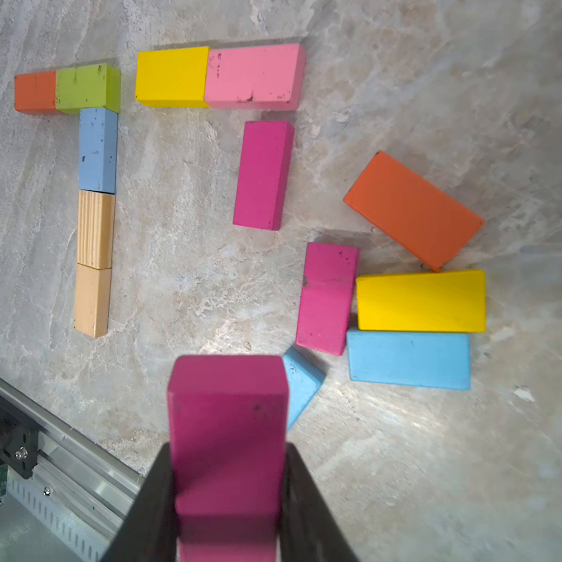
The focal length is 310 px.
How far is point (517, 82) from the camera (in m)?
0.152
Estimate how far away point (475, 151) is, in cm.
16.2
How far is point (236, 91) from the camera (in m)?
0.200
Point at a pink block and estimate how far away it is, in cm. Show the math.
Location: (329, 270)
Edge pixels: (318, 350), (333, 245)
Size in the image = √((333 - 318)² + (350 - 245)²) = 106 px
True size ≈ 6.0 cm
Distance from the camera = focal length × true size / size in the image = 310 × 6.0 / 106 = 17.5 cm
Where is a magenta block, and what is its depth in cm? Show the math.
Location: (226, 391)
Edge pixels: (172, 458), (284, 458)
Size in the image = 284 - 172 = 112 px
True size ≈ 2.7 cm
Distance from the camera = focal length × true size / size in the image = 310 × 2.7 / 112 = 7.5 cm
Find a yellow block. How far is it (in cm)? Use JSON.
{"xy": [417, 301], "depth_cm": 16.8}
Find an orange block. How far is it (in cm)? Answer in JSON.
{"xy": [401, 203], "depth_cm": 16.6}
